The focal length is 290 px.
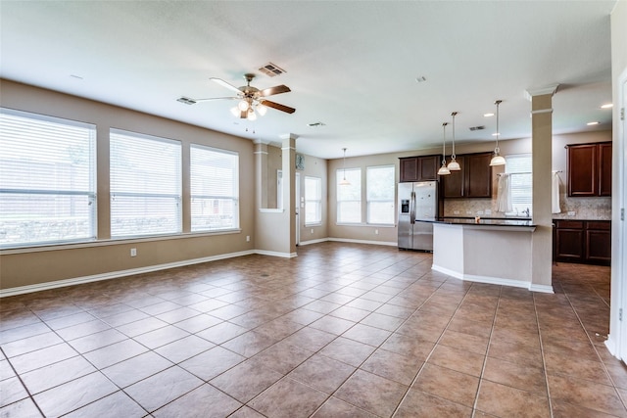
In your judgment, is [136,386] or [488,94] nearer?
[136,386]

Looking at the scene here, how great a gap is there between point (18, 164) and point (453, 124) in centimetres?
690

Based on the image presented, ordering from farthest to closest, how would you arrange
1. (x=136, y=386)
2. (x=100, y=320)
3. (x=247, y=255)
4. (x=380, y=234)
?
(x=380, y=234), (x=247, y=255), (x=100, y=320), (x=136, y=386)

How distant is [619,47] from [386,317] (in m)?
2.99

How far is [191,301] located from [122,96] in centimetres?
313

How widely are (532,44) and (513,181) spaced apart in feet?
15.6

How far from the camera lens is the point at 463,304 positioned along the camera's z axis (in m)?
3.44

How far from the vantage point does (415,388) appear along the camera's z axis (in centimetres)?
189

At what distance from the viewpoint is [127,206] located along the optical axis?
15.9 ft

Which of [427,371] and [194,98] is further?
[194,98]

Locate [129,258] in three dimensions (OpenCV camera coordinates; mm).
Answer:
(-3070, 835, 4855)

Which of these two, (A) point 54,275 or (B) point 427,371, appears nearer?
(B) point 427,371

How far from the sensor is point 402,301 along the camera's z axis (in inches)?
139

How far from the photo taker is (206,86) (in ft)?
12.6

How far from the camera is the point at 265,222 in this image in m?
6.91

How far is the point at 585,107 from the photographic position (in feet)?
15.1

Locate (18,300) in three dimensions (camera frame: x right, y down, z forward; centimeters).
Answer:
(-363, 112, 357)

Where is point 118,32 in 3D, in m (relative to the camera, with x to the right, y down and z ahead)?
(-1.79, -1.62, 2.67)

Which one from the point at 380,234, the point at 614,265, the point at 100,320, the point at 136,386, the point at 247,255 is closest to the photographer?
the point at 136,386

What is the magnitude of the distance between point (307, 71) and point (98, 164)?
3520mm

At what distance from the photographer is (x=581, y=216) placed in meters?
6.12

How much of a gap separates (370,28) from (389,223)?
21.2 ft

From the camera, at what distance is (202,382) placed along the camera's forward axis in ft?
6.39
